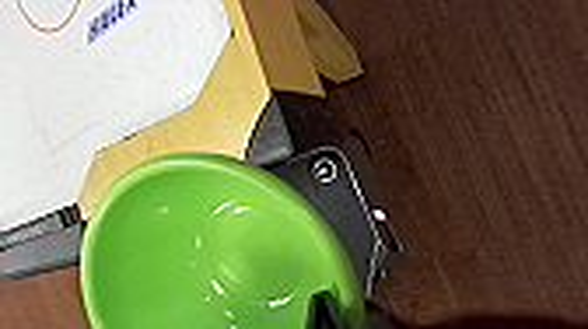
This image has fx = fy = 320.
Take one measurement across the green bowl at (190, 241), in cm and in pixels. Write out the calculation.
Actual size ≈ 11.4 cm
Opposite edges: (85, 241), (337, 241)
Size in pixels = 337 − 85 = 252 px
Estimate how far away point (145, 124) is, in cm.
30.7
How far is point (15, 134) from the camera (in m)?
0.41
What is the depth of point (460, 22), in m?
0.84
